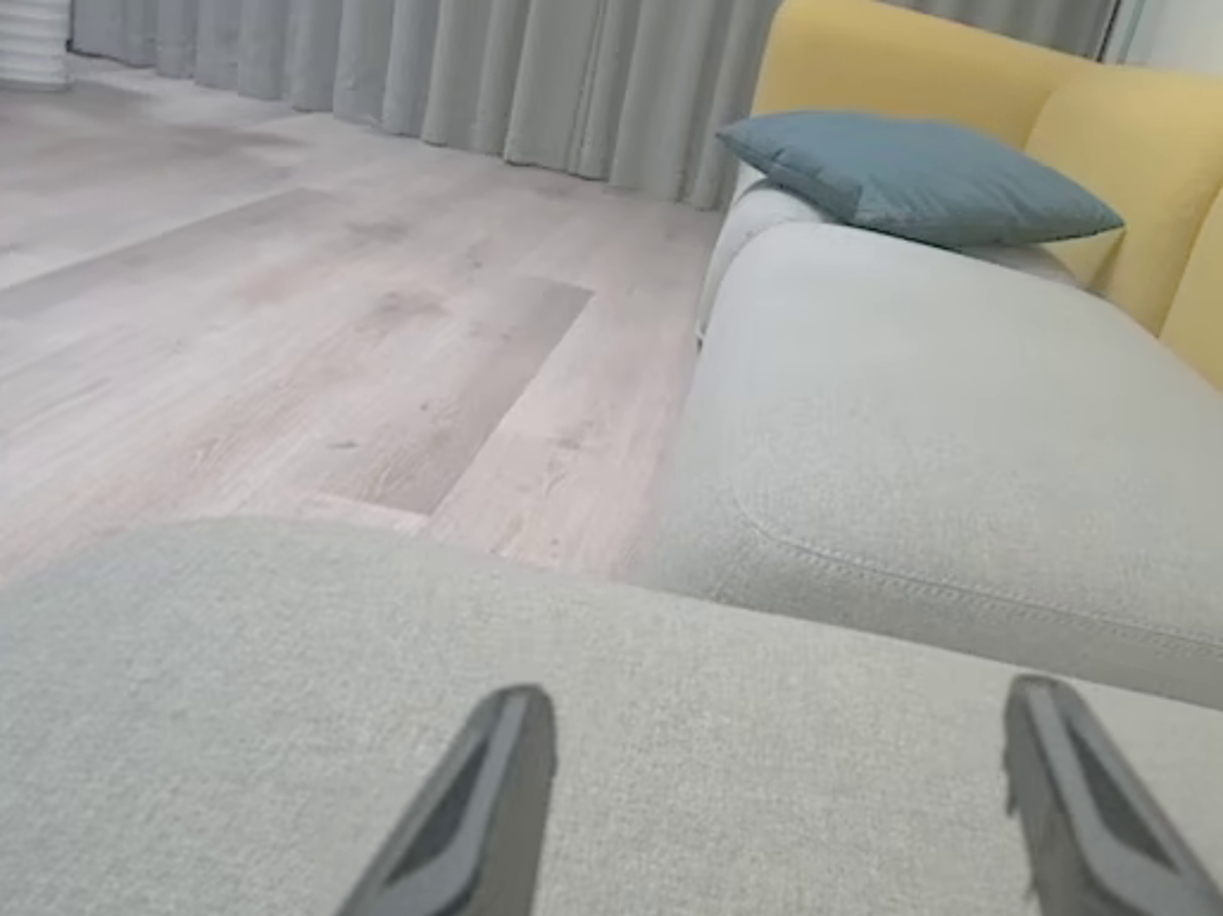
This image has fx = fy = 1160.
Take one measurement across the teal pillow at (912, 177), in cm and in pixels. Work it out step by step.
Real size ≈ 63.2 cm
Edges: (721, 139), (1120, 219)
Apparent size = √((1120 − 721)² + (219 − 139)²) = 407 px
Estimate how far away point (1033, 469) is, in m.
0.759
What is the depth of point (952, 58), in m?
2.616
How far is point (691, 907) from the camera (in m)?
0.301
